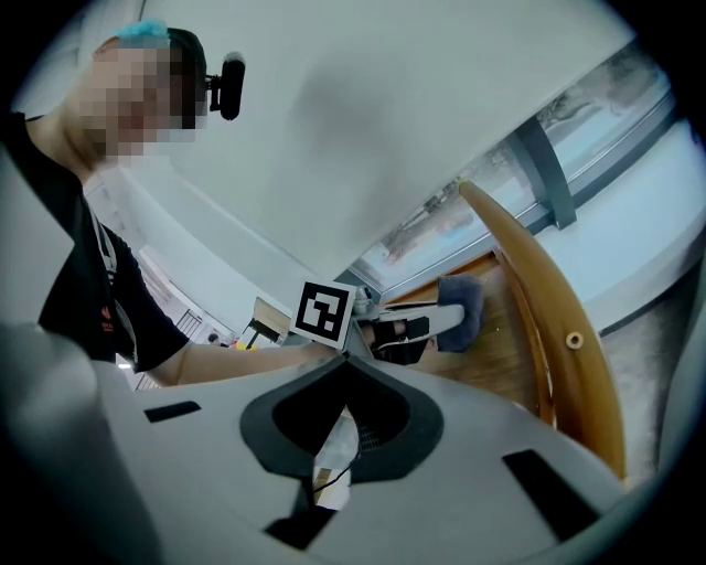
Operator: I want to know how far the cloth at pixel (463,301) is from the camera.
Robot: about 174 millimeters
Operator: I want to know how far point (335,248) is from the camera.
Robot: about 638 millimeters
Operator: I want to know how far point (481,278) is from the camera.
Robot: about 249 millimeters
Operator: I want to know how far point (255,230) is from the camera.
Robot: about 723 millimeters
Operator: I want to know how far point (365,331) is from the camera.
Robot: about 167 millimeters
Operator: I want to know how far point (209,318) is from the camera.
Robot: about 4597 millimeters
